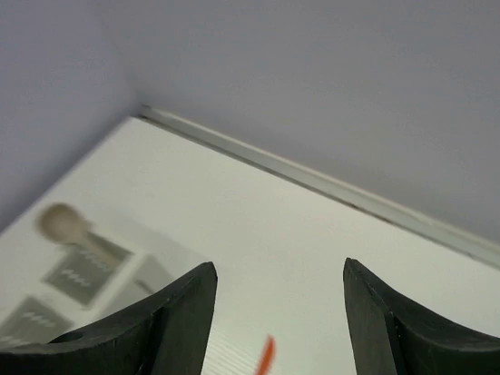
Q1. Pretend the robot grabs the beige spoon at (61, 224) and brings it to the orange spoon at (269, 350). Does the gripper carry it left or right in the frame? Format: JSON
A1. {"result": "right"}

Q2. Which vertical direction in the frame gets the beige spoon at (61, 224) over to the orange spoon at (269, 350)? Format: JSON
A2. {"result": "down"}

Q3. If the gripper were moved 120 millimeters forward, would its fingertips pass beyond the orange spoon at (269, 350)? Format: JSON
A3. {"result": true}

Q4. Does a forward move of 420 millimeters take the gripper's fingertips past the beige spoon at (61, 224)? Format: JSON
A4. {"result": true}

